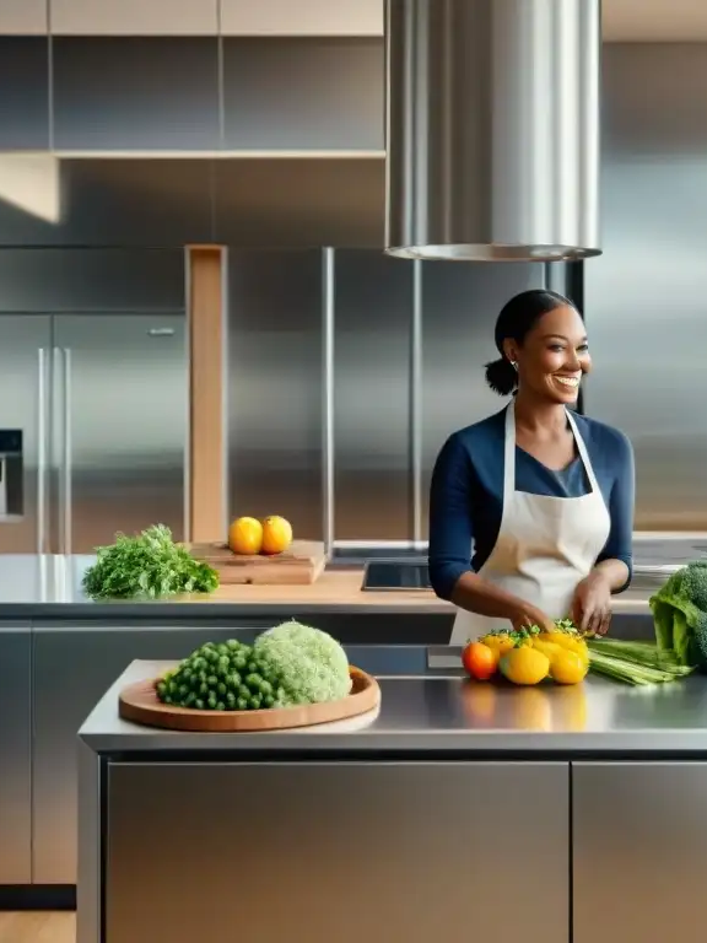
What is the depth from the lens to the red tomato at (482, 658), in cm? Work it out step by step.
Edge pixels: (479, 641), (479, 681)
Real span across the line of sight ≈ 7.2 cm
Span in pixels = 681 - 641 = 40 px
Focal length ≈ 1600 px
Distance = focal length · real span / span in pixels = 1600 · 7.2 / 40 = 288.0 cm
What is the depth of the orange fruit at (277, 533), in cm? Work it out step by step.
Edge pixels: (276, 515), (276, 554)
Real span across the line of sight ≈ 11.4 cm
Span in pixels = 554 - 515 = 39 px
Distance = focal length · real span / span in pixels = 1600 · 11.4 / 39 = 467.7 cm
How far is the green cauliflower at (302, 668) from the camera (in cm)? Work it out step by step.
Edge pixels: (281, 623), (332, 701)
Real span across the line of sight ≈ 15.4 cm
Span in pixels = √((332 - 281)² + (701 - 623)²) = 93 px
Distance = focal length · real span / span in pixels = 1600 · 15.4 / 93 = 264.9 cm
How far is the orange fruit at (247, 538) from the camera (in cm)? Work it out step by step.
Edge pixels: (245, 516), (246, 555)
Real span across the line of sight ≈ 11.3 cm
Span in pixels = √((246 - 245)² + (555 - 516)²) = 39 px
Distance = focal length · real span / span in pixels = 1600 · 11.3 / 39 = 463.6 cm
